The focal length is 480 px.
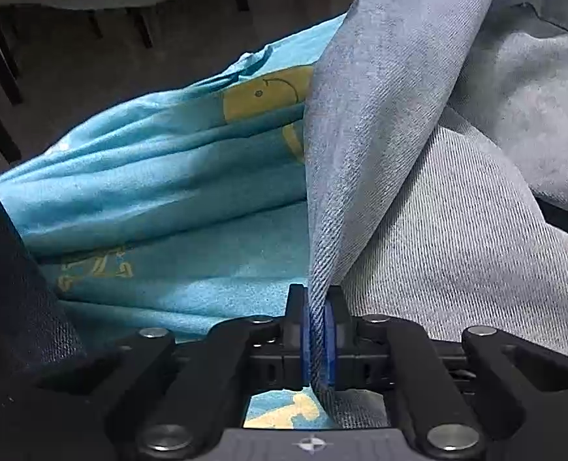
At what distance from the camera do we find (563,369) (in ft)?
0.23

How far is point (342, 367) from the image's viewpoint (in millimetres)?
94

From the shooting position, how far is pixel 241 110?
300 mm

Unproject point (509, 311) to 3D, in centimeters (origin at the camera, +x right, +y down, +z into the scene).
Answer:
(7.4, 2.8, 14.9)

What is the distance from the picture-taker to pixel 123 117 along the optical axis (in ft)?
1.12

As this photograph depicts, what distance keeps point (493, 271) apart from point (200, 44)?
123.9 cm

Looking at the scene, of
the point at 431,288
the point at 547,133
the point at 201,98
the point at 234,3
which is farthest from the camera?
the point at 234,3

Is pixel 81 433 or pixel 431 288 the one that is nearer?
pixel 81 433

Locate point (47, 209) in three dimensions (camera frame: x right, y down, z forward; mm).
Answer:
(-149, -10, 281)

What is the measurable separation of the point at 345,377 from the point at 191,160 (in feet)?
0.70

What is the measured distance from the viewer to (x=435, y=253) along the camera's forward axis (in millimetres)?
151

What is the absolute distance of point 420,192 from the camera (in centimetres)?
15.5

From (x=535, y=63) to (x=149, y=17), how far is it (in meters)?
1.46

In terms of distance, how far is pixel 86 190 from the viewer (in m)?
0.28

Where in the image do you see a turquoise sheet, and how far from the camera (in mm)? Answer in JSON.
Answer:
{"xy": [157, 171], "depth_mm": 282}

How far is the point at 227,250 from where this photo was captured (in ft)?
0.82

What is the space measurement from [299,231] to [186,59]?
1.08 meters

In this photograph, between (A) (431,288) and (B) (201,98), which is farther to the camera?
(B) (201,98)
